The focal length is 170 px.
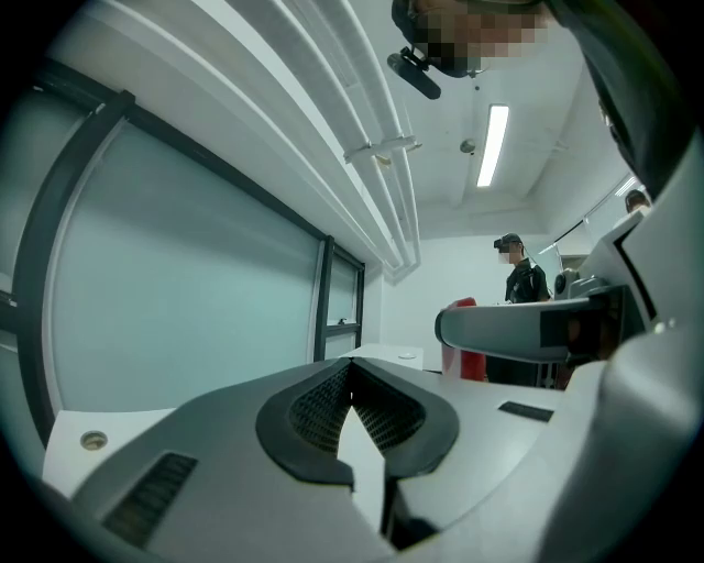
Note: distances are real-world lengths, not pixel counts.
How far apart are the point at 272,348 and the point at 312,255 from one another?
2.671ft

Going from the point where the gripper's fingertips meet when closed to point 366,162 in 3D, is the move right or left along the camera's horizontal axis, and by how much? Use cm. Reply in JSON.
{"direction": "right", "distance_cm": 8.9}

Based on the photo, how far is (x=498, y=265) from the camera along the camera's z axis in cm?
229.0

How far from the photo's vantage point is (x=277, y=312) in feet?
3.487

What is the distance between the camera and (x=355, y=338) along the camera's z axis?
2139 mm

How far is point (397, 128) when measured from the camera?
25.57 inches

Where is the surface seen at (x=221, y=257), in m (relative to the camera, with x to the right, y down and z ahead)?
(-0.659, -0.115, 0.720)

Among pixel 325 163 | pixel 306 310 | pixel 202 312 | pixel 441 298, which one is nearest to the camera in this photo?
pixel 202 312

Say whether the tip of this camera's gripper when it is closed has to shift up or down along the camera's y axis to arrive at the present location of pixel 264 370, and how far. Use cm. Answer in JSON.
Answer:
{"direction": "down", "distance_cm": 52.5}

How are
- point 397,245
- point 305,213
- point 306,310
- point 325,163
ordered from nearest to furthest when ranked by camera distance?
point 325,163 < point 305,213 < point 306,310 < point 397,245

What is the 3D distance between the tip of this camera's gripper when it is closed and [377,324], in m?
2.039

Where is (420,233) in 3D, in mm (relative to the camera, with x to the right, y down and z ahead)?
(1343, -899, 2988)

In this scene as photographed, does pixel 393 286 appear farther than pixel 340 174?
Yes

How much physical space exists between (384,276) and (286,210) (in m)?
1.611

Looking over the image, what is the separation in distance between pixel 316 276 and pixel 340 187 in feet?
2.497

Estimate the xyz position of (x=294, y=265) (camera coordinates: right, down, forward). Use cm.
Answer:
(-42.8, -11.2, 121.6)

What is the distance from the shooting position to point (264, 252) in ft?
3.185

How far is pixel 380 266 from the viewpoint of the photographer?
2205 millimetres

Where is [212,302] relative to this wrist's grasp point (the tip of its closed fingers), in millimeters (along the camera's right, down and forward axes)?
(-686, 58, 566)

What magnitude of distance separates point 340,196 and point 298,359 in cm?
132.7

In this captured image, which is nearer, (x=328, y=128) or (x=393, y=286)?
(x=328, y=128)

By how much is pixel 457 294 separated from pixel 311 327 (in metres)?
2.413

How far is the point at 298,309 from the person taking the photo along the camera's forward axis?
1.250 m

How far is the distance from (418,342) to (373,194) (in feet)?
7.986

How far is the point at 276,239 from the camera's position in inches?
41.53

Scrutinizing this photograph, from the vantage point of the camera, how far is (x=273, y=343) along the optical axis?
3.311 feet

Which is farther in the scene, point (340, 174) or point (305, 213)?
point (305, 213)
